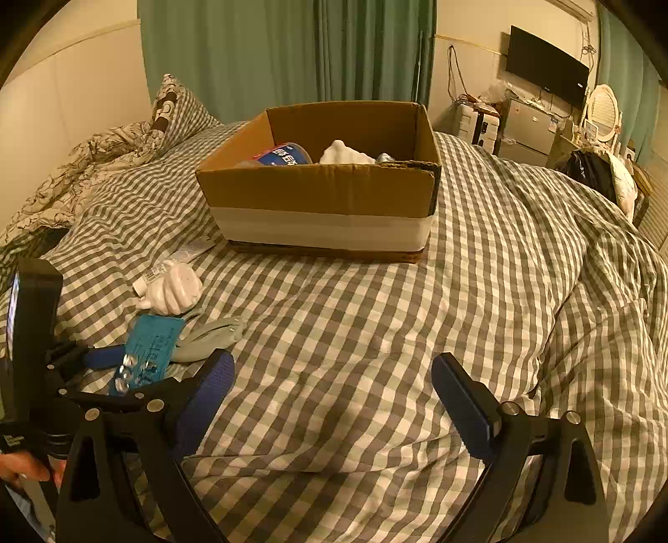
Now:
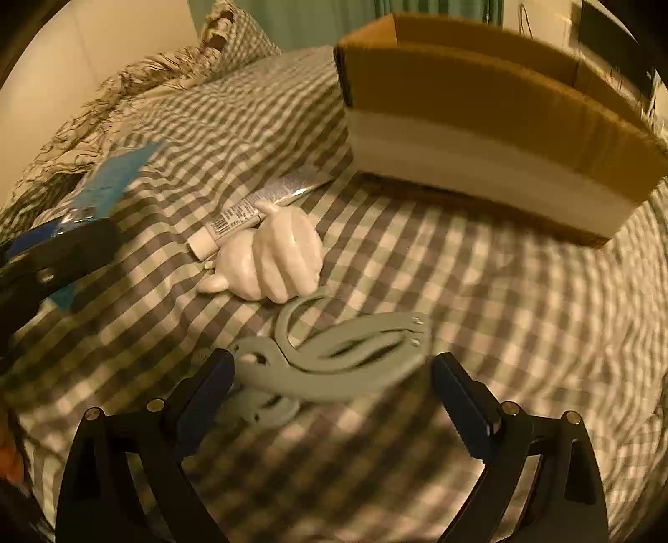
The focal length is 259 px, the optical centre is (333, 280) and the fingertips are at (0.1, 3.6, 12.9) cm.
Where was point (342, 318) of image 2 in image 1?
[206, 323]
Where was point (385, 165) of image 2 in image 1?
[235, 235]
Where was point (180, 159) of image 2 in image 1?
[130, 230]
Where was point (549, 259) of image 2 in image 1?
[341, 277]
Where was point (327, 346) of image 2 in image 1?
[194, 336]
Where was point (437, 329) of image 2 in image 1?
[250, 325]
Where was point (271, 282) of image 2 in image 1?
[170, 302]
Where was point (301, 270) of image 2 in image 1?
[182, 294]
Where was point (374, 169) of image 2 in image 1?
[231, 238]
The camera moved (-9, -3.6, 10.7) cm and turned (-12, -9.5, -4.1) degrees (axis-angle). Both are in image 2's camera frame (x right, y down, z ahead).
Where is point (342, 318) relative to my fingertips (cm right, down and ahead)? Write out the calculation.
Match in image 1: (206, 323)
Lens distortion: too large to triangulate
Depth ≈ 14.0 cm
Right of the camera = (x − centre x) × depth / focal length = (342 − 333) × 14.0 / 259 = 0.5 cm
Down from the camera = (y − centre y) × depth / focal length = (318 − 280) × 14.0 / 259 = 2.1 cm
From the fingertips = (right, down, depth) − fingertips = (0.5, 2.1, 14.0) − (0.1, 3.6, 12.9) = (0.4, -1.5, 1.1) cm
Between the fingers? maybe
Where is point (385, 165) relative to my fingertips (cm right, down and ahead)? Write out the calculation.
Match in image 1: (235, 235)
Lens distortion: too large to triangulate
Depth ≈ 15.0 cm
Right of the camera ≈ 3.3 cm
Down from the camera ≈ -7.3 cm
From the fingertips = (right, down, depth) − fingertips = (3.3, -7.3, 15.0) − (0.1, 3.6, 12.9) = (3.2, -10.9, 2.1) cm
Between the fingers? no
